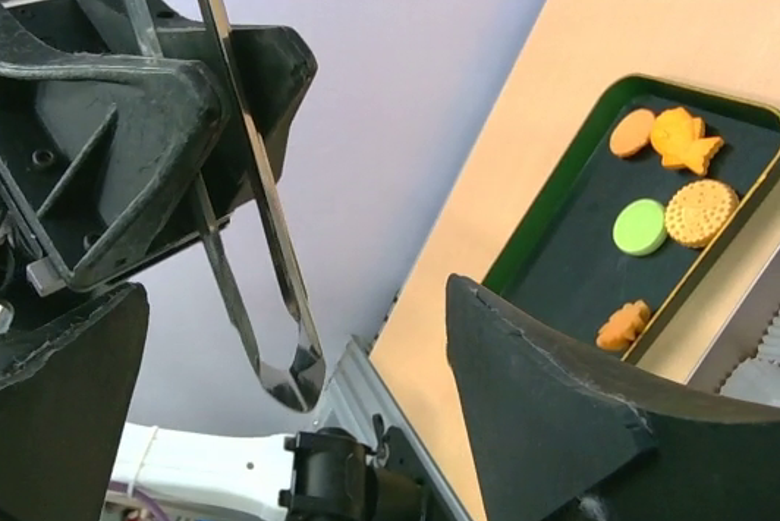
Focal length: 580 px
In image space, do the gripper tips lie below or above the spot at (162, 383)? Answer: In the camera image, the gripper tips are above the spot at (162, 383).
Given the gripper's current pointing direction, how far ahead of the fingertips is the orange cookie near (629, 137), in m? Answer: That'd be 0.276 m.
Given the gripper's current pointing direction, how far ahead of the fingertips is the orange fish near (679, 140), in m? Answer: That'd be 0.234 m.
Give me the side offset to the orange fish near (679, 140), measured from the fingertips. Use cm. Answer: It comes to 27.5 cm to the right.
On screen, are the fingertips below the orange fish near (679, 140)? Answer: Yes.
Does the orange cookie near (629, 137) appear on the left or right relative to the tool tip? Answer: For the orange cookie near (629, 137), it's right.
